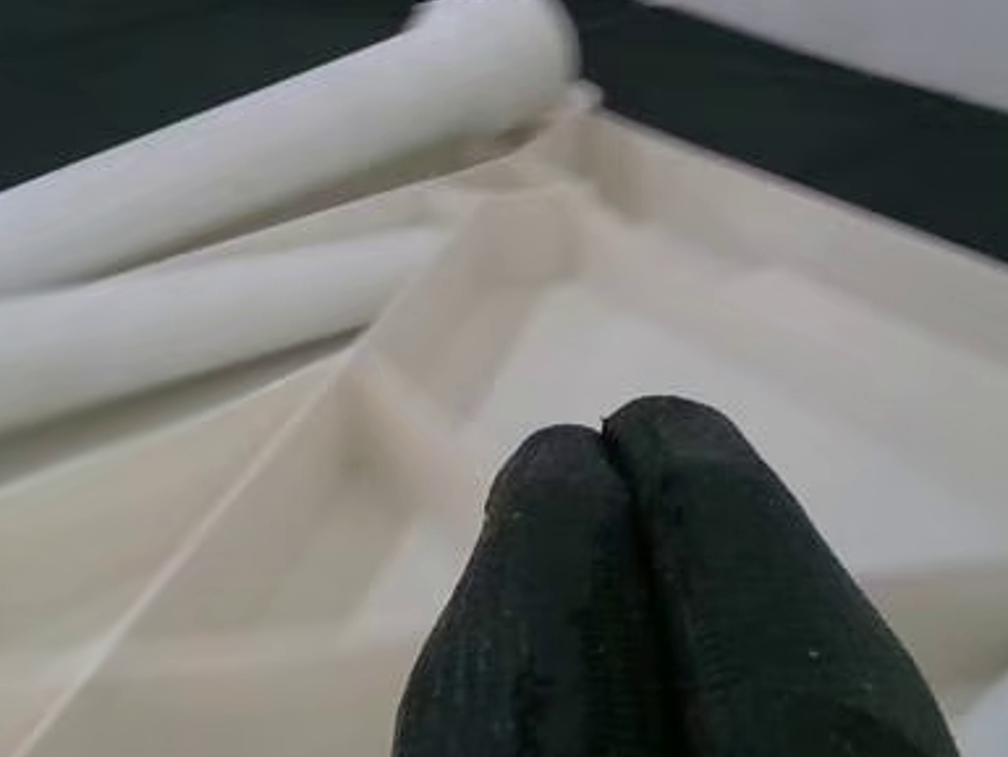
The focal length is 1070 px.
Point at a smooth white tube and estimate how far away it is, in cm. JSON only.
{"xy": [488, 56], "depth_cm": 33.5}
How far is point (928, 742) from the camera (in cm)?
6.0
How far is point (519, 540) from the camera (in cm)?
7.1
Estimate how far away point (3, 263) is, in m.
0.249
